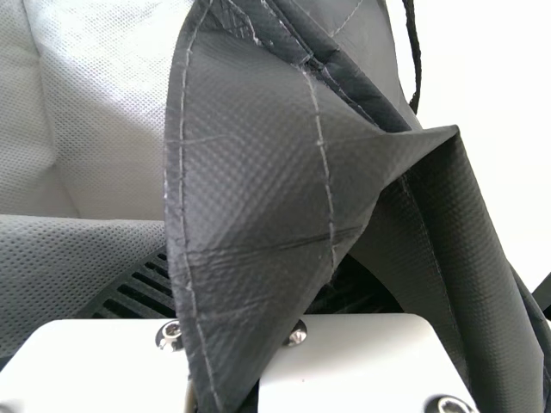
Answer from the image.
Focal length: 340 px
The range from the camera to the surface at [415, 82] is 286 millimetres.
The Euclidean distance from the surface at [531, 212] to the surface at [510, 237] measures 35 millimetres.
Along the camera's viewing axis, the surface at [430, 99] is 285 millimetres out.
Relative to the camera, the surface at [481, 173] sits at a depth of 286 millimetres.
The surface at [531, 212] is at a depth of 275 millimetres.
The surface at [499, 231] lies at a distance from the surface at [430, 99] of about 138 millimetres.
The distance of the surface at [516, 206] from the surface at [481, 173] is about 39 millimetres.
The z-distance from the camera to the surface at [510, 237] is 302 millimetres.
